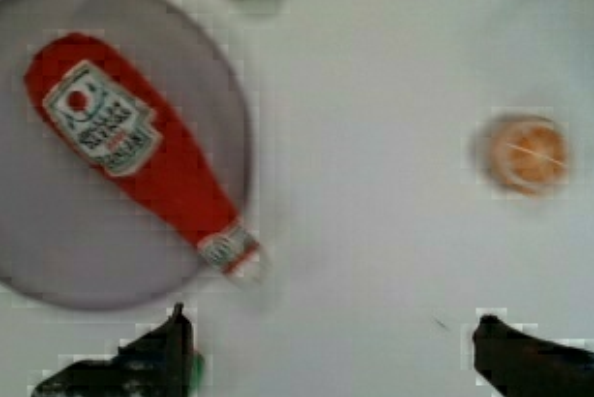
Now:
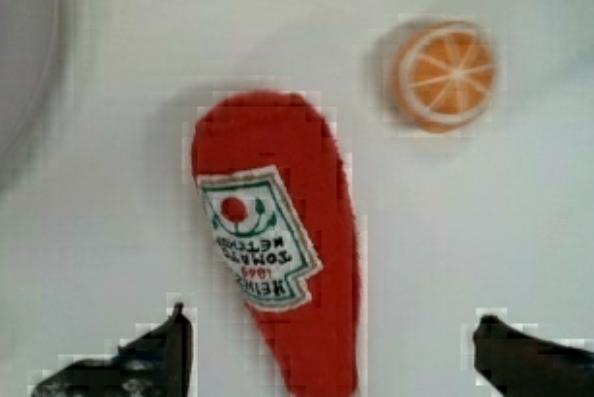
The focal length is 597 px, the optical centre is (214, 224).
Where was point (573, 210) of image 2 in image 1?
[287, 130]
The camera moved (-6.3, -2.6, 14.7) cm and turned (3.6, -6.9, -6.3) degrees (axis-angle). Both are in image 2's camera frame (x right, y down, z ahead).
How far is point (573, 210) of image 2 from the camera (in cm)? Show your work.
Match in image 1: (287, 130)
Lens distortion: small
Corrected for the turn = (287, 130) rotated by (-3.6, 6.9, 6.3) degrees = (369, 179)
Disparity in x = 369 - 573 = -204 px
Pixels from centre = 369 - 214 = 155 px
Depth = (focal length * move right - pixels from centre * move ahead) / disparity = (597 * (-6.3) - 155 * 14.7) / (-204) = (-3761.1 - 2278.5) / (-204) = -6039.6 / (-204) = 29.6 cm
